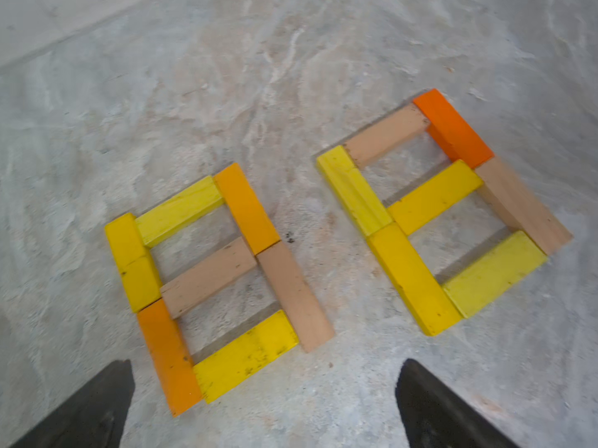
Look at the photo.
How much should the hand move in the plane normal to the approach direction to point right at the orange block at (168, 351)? It's 82mm left and 122mm down in the gripper's frame.
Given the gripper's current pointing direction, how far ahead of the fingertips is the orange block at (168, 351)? Roughly 101mm.
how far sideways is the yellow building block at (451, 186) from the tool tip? Roughly 177mm right.
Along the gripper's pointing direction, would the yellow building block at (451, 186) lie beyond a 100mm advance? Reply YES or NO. YES
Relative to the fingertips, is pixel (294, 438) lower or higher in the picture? Pixel (294, 438) is lower in the picture.
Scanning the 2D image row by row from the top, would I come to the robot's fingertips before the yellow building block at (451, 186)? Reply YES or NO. NO.
